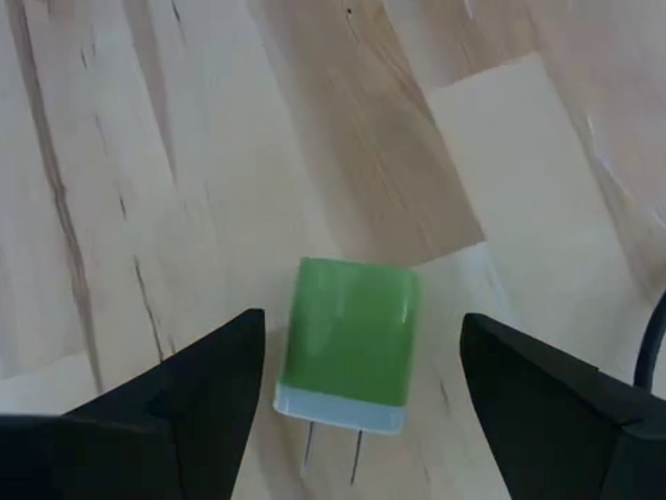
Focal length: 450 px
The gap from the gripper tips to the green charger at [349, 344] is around 0.7 cm.
